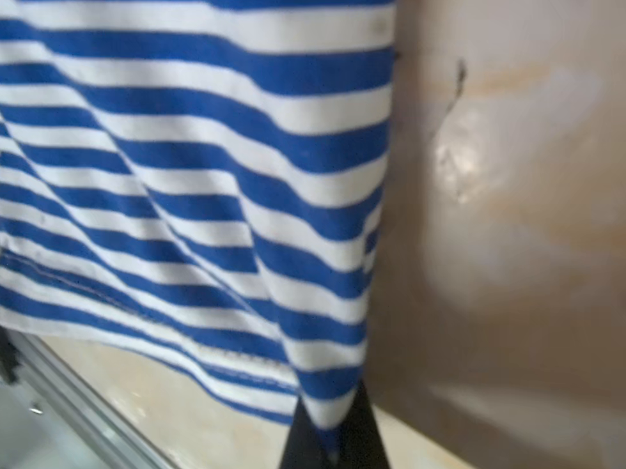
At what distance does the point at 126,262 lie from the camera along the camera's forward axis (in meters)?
0.116

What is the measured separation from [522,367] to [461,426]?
0.073 ft

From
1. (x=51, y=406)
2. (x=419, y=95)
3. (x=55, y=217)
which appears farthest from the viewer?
(x=51, y=406)

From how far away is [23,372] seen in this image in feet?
1.086

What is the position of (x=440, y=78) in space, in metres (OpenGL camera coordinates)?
(0.018, 0.021, -0.057)

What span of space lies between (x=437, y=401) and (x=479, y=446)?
11 millimetres

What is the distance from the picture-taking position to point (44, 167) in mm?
110

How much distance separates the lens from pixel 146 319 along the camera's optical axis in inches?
5.44

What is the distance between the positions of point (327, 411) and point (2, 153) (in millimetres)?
124

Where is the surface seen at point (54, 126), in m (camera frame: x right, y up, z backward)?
(-0.062, 0.025, -0.103)

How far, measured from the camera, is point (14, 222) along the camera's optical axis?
0.147 meters

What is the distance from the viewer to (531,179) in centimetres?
5.7

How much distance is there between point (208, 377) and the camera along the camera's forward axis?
0.123 meters

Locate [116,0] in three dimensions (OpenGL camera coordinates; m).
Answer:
(-0.033, 0.037, -0.069)

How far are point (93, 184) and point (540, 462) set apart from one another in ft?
0.363

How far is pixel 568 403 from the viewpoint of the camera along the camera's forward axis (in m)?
0.072

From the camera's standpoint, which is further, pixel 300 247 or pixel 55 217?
pixel 55 217

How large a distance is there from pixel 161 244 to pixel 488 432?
8.1 centimetres

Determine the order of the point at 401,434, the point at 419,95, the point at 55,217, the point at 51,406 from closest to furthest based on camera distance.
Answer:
1. the point at 419,95
2. the point at 401,434
3. the point at 55,217
4. the point at 51,406

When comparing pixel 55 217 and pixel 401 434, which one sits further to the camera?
pixel 55 217

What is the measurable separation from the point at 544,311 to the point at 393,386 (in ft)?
0.130

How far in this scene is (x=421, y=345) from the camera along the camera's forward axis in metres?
0.085
